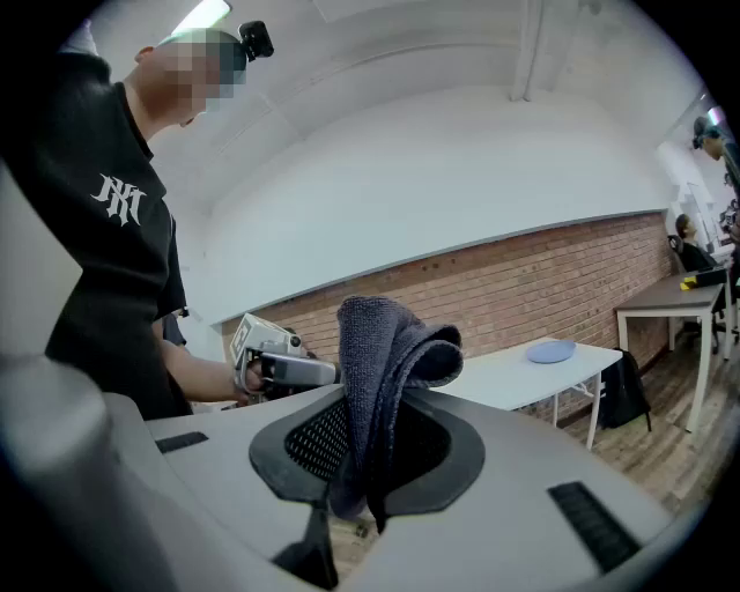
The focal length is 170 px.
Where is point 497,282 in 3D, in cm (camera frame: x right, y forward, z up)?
(78.8, 94.4, 9.1)

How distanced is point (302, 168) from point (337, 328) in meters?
1.43

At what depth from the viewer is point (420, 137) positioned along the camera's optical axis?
1.02 metres

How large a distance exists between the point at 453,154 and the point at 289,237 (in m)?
1.34

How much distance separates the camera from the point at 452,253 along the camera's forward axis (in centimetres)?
103.8

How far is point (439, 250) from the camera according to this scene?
36.81 inches

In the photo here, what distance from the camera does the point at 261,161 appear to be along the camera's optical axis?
4.870 ft

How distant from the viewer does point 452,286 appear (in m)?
1.02

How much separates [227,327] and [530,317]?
266.6 centimetres

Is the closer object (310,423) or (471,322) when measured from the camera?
(310,423)

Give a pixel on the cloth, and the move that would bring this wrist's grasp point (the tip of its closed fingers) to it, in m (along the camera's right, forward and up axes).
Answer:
(383, 360), offset (0.013, -0.021, 0.021)

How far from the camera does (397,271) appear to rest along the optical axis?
3.704 ft

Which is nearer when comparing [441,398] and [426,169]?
[441,398]

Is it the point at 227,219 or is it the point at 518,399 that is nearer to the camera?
the point at 518,399

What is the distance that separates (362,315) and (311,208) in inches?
54.33

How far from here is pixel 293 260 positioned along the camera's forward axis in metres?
1.21

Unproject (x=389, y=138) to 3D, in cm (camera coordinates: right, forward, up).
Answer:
(14.4, 108.8, 125.2)

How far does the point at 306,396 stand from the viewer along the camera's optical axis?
0.270 feet
